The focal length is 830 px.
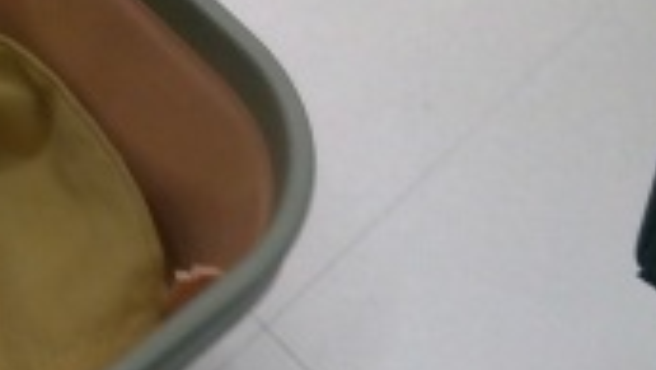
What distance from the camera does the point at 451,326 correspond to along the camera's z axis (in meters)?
0.24

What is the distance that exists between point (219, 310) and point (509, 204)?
16.3 centimetres

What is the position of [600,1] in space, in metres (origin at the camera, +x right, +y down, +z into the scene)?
(0.102, -0.070, 0.340)

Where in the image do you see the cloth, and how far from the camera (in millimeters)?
(1, 238), 201 millimeters

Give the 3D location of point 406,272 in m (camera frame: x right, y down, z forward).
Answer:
(0.021, 0.025, 0.247)

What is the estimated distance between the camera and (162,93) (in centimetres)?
17.8

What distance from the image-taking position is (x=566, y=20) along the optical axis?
32.9 cm

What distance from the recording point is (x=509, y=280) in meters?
0.26

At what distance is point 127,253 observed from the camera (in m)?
0.19

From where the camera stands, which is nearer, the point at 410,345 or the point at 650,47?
the point at 410,345

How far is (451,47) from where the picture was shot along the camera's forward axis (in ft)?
0.99

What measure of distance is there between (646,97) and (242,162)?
0.659 ft

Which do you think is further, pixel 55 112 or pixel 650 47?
pixel 650 47

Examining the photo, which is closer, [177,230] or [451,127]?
[177,230]

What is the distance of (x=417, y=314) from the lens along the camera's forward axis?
0.24 meters

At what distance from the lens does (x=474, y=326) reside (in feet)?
0.80

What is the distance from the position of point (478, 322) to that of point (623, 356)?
0.04m
